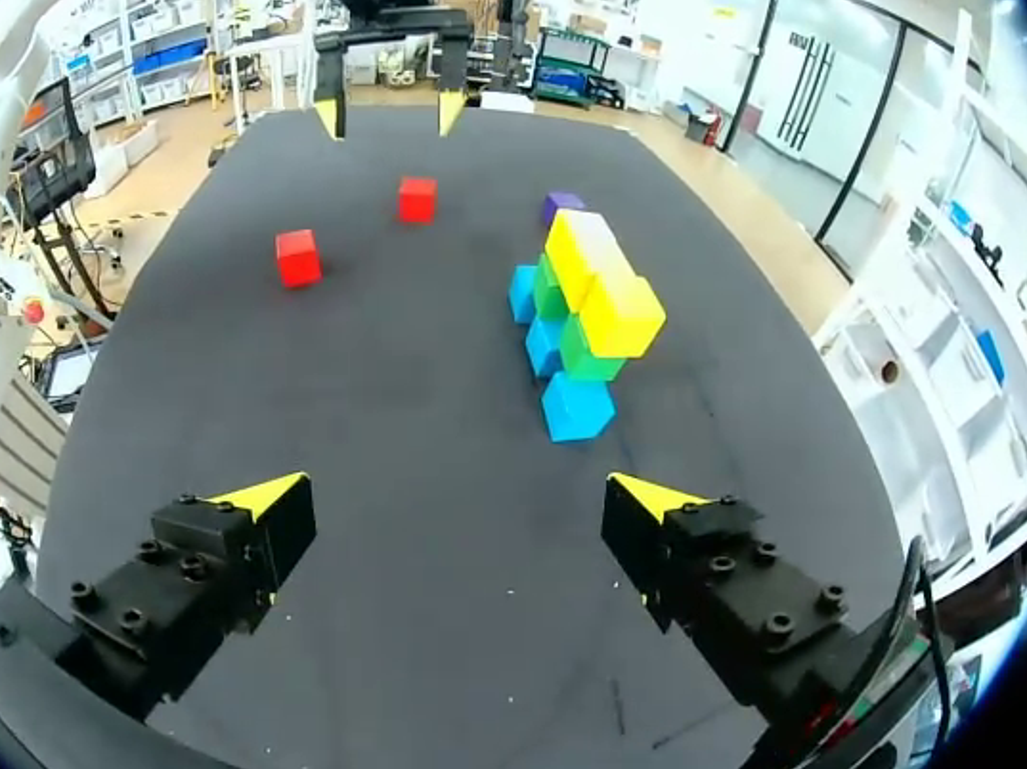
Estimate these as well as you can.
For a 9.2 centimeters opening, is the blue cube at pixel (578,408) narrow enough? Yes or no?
yes
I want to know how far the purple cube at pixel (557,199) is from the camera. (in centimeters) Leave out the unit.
36.3
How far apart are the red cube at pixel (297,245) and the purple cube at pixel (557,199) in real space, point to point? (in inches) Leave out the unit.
9.3
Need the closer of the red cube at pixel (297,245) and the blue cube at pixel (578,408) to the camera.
blue cube
